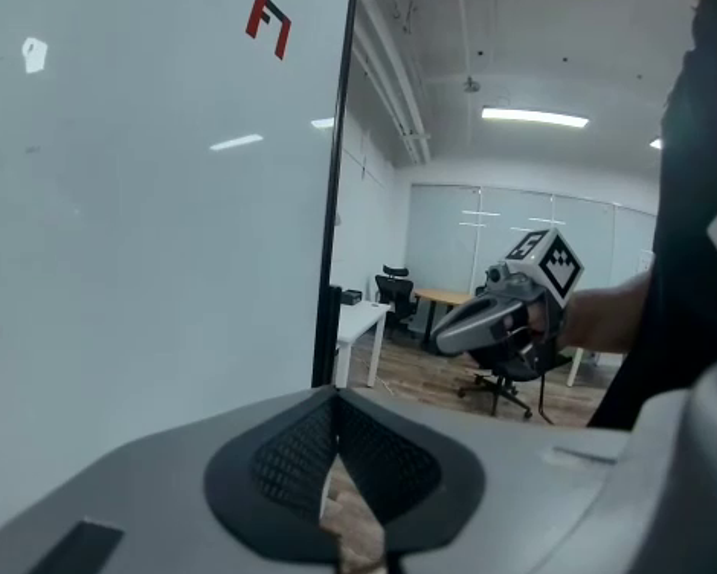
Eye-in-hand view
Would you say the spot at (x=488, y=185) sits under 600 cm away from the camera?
Yes

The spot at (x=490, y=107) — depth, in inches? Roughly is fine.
I'd estimate 78 in.

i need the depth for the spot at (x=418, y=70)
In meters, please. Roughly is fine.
The depth is 1.99 m.

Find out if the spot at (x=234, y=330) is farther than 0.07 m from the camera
Yes

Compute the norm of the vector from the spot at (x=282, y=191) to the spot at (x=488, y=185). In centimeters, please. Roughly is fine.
376 cm

